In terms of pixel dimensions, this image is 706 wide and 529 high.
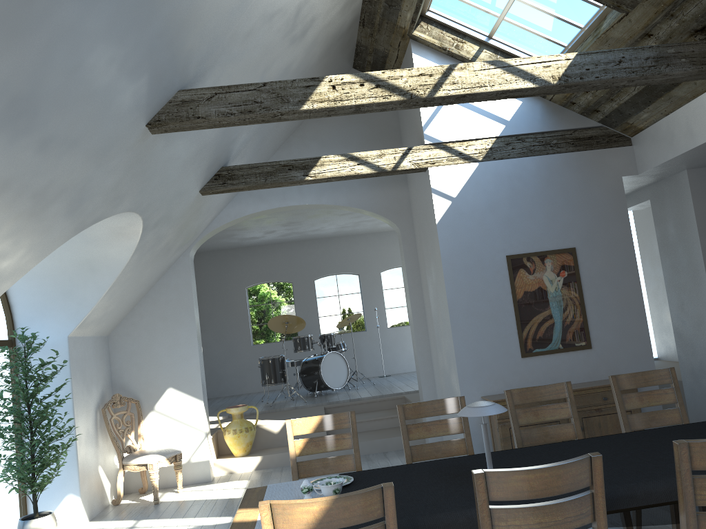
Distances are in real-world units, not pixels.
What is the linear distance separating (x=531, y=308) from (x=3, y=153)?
15.9 feet

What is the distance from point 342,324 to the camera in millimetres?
10791

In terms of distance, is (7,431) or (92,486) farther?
(92,486)

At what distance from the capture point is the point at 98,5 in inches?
115

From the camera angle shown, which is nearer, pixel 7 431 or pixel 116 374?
pixel 7 431

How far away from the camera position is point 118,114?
150 inches

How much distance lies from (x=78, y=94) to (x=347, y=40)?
401 cm

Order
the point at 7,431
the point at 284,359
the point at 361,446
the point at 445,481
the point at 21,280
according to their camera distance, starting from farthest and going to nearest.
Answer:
the point at 284,359
the point at 361,446
the point at 21,280
the point at 7,431
the point at 445,481

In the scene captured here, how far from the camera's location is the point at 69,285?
5.93m

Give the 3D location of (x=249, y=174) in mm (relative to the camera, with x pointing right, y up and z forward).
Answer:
(-1047, 914, 6209)

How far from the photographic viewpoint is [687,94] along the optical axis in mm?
5397

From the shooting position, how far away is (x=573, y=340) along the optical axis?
6.21 metres

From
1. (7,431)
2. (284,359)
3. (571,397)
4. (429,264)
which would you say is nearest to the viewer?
(571,397)

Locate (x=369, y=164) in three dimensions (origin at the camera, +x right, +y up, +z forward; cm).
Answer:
(17, 103, 629)

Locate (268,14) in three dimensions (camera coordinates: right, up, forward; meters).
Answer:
(-0.63, 1.86, 4.56)

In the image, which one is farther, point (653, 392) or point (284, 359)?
point (284, 359)

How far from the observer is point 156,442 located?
7062 millimetres

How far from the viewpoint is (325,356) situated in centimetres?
1006

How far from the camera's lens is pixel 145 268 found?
6483 millimetres

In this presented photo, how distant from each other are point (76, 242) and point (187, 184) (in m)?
1.14

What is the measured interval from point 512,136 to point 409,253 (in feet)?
6.20

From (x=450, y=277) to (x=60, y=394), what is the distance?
3999 mm

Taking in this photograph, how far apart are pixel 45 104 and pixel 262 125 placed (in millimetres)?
3315
